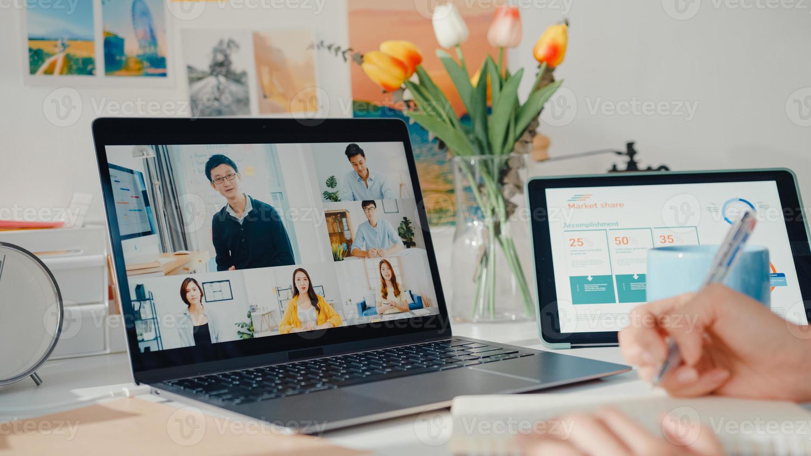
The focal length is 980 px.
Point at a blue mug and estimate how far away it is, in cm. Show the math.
Position in the image: (696, 270)
Edge pixels: (647, 270), (769, 273)
Size in the image = √((769 - 647)² + (273 - 270)²) = 122 px
True size ≈ 8.5 cm
Distance from the camera = focal length × true size / size in the image = 980 × 8.5 / 122 = 68.3 cm
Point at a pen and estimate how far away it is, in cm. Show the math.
Position in the image: (714, 277)
Edge pixels: (654, 385), (752, 211)
Size in the image = √((752 - 654)² + (385 - 211)²) = 200 px
True size ≈ 12.6 cm
Distance from the camera = focal length × true size / size in the image = 980 × 12.6 / 200 = 61.7 cm
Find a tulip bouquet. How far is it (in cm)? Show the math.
Position in the image: (485, 121)
Edge pixels: (453, 5), (526, 313)
Size in the image = √((526 - 453)² + (313 - 5)²) = 317 px
True size ≈ 33.9 cm
Distance from the camera = focal length × true size / size in the image = 980 × 33.9 / 317 = 104.8 cm
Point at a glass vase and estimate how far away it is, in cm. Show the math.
Position in the image: (490, 240)
Edge pixels: (489, 156), (492, 321)
Size in the image = √((492 - 489)² + (321 - 156)²) = 165 px
True size ≈ 17.7 cm
Distance from the camera = focal length × true size / size in the image = 980 × 17.7 / 165 = 105.1 cm
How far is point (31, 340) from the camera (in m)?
0.774
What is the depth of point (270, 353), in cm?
79.0
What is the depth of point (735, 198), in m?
0.924
